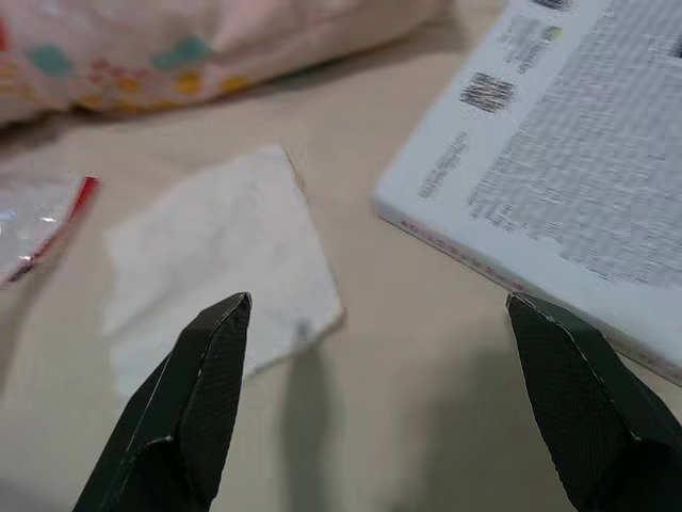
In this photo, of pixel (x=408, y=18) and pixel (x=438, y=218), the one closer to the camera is pixel (x=438, y=218).
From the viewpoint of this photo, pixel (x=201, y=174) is 203 millimetres away.
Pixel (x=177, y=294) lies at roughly 173 millimetres from the camera.
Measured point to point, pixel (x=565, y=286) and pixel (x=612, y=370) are 55 millimetres apart.
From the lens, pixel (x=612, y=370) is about 73 millimetres away.
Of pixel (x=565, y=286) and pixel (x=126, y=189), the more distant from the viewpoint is pixel (x=126, y=189).
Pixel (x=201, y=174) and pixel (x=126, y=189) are 44 millimetres apart.
